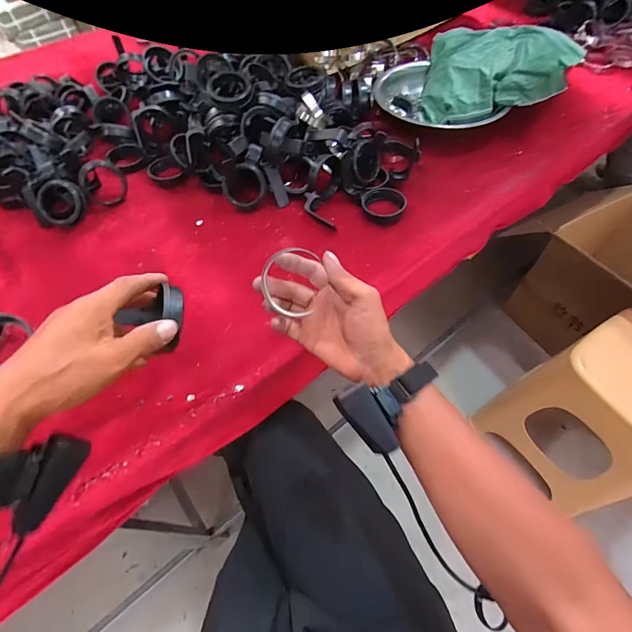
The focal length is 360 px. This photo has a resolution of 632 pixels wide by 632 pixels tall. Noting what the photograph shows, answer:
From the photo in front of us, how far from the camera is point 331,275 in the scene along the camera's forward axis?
1.202 feet

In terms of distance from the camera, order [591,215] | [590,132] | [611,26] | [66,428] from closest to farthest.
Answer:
1. [66,428]
2. [590,132]
3. [611,26]
4. [591,215]

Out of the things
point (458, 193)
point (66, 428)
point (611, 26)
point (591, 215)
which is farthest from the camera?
point (591, 215)

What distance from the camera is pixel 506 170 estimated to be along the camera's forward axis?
607 millimetres

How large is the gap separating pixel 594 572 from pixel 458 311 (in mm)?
986

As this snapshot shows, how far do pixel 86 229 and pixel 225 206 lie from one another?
22.9 cm

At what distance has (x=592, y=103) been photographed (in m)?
0.667

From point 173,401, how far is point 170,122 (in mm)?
525

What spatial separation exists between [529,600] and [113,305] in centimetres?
40.7

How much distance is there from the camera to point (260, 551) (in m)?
0.469

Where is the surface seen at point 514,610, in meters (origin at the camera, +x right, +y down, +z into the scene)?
(0.160, 0.237, 0.292)

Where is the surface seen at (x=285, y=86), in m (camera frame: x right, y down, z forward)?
(-0.053, -0.402, 0.636)

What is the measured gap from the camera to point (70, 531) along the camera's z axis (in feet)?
1.203

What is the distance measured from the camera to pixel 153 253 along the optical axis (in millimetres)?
560

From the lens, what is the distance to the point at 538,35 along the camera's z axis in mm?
664

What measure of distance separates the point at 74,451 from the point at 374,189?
0.529m

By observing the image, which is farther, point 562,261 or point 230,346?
point 562,261

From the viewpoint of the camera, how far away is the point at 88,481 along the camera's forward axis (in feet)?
1.254

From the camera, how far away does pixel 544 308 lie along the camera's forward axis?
1018mm

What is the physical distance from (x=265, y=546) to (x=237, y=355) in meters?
0.249

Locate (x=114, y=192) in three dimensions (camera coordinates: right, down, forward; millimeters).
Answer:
(-363, -224, 654)

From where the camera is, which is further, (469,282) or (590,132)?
(469,282)

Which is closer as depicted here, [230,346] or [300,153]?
[230,346]
